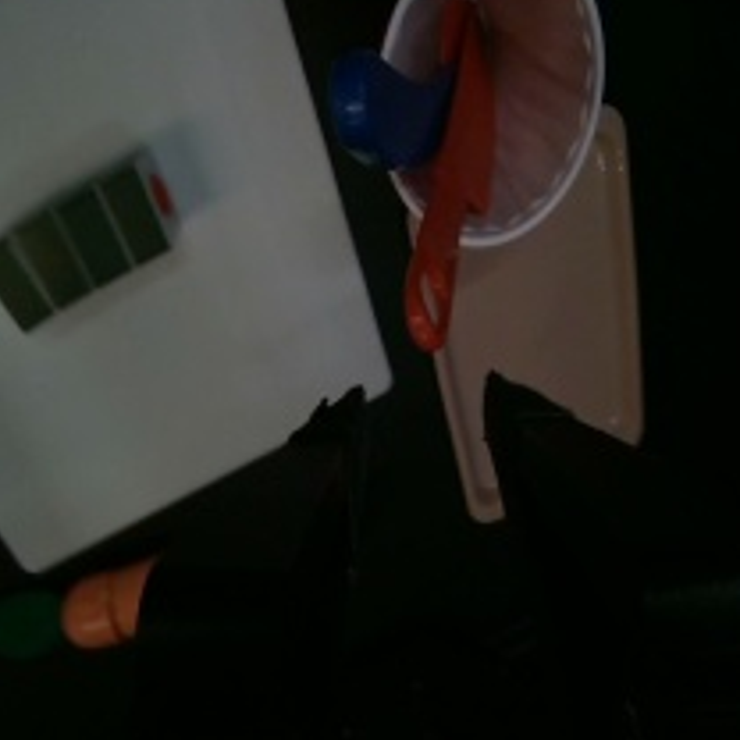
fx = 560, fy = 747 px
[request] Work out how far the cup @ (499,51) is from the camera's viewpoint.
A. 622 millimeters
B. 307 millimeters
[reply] B.
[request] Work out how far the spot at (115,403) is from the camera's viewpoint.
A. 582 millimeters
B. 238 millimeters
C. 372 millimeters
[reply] C.
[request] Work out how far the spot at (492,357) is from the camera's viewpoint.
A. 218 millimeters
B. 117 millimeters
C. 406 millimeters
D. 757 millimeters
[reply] C.
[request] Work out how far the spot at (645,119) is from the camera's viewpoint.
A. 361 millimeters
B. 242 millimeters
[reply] A.
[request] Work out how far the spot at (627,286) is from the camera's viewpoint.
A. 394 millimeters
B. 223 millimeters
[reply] A.
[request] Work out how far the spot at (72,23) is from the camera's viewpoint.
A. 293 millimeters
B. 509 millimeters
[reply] A.
